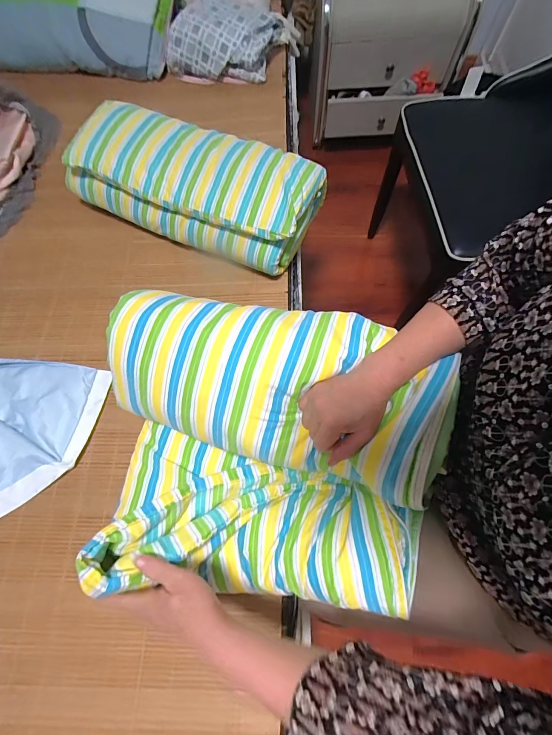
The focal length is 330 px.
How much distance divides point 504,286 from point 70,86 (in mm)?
1296

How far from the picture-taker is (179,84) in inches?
37.07

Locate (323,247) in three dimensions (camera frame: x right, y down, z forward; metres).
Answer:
(0.176, -0.446, 1.233)

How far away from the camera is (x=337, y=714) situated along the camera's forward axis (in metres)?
0.26

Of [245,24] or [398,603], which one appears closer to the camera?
[398,603]

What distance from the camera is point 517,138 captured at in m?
0.88

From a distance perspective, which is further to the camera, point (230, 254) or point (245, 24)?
point (245, 24)

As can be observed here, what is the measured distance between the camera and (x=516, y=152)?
0.92 m

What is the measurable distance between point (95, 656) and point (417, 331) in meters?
0.65

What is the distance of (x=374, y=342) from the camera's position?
1.454ft

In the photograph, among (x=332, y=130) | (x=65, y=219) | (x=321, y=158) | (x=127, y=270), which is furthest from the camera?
(x=321, y=158)

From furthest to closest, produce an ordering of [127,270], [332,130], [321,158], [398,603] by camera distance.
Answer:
[321,158] → [332,130] → [127,270] → [398,603]

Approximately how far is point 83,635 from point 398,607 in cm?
46.5

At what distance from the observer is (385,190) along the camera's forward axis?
1054 mm

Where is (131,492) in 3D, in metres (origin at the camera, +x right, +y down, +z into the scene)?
(-0.239, 0.208, 0.553)

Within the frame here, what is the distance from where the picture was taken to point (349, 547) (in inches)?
16.45

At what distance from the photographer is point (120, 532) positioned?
0.39 m

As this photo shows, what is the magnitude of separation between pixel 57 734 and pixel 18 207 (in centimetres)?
101.8

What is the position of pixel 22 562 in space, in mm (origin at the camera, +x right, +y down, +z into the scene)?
(-415, 320, 546)

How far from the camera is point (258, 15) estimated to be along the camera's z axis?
867mm

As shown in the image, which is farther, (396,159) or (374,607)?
(396,159)

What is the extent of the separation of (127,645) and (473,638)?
0.48 m

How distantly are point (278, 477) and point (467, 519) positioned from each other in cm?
24.9
